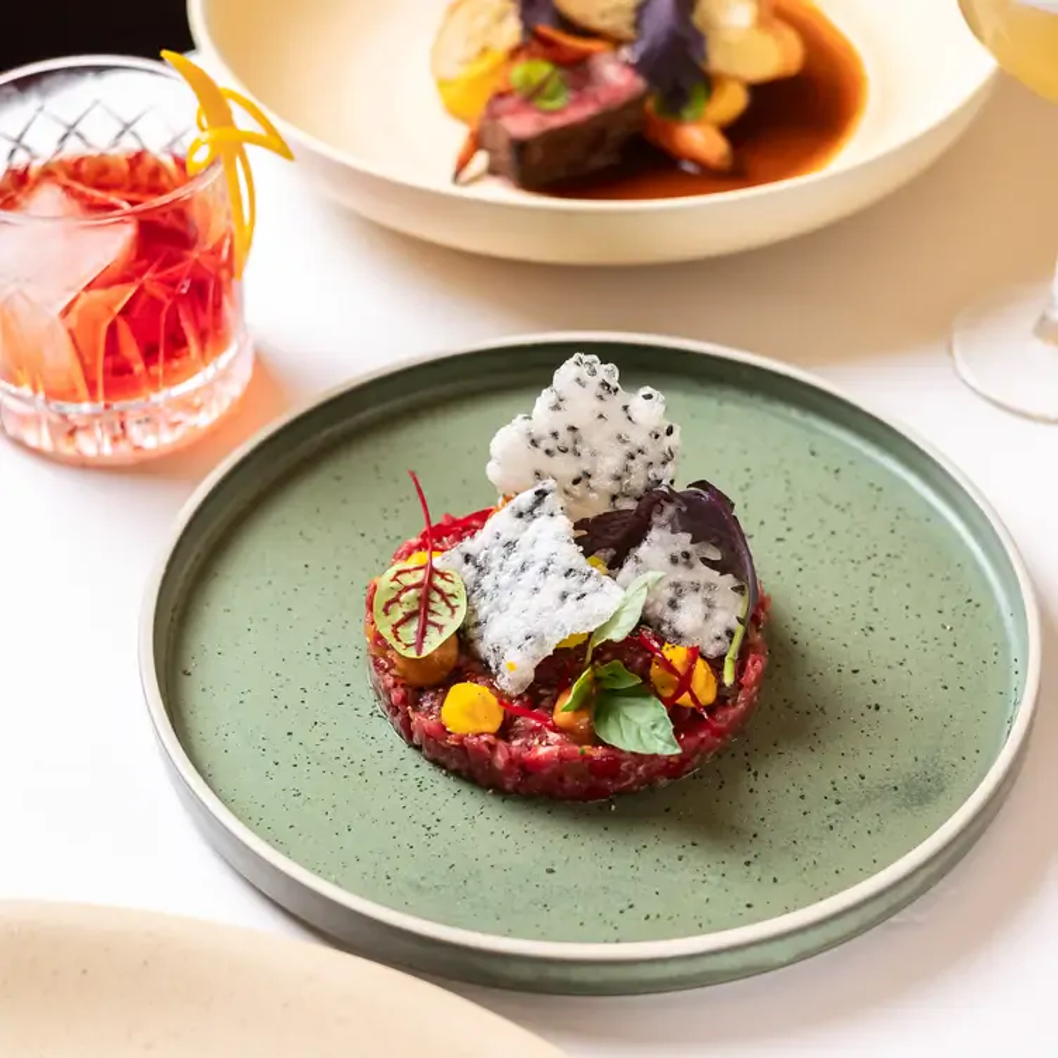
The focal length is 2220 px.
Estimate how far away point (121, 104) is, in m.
0.660
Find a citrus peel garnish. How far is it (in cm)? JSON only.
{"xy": [227, 147], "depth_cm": 60.7}
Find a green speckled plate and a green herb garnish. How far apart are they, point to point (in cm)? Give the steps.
Green speckled plate: at (642, 863), depth ≈ 51.7 cm
Green herb garnish: at (622, 685), depth ≈ 52.4 cm
Difference in the image plane ≈ 4.1 cm
Depth difference = 52.4 - 51.7 = 0.7 cm
Straight-line distance = sqrt(difference in the image plane^2 + depth difference^2) = sqrt(4.1^2 + 0.7^2) = 4.2 cm
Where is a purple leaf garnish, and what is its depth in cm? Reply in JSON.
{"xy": [684, 519], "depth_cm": 54.6}
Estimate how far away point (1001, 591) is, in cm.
57.7
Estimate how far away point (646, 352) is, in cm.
64.1
